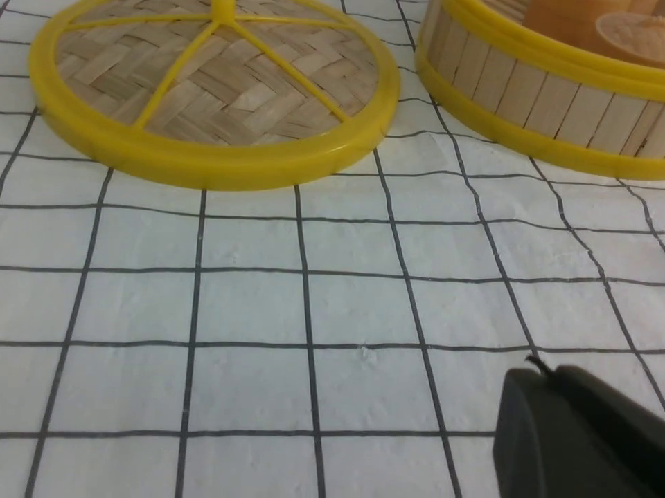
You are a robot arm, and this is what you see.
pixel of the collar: Not in this picture
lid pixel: (214, 90)
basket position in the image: (573, 103)
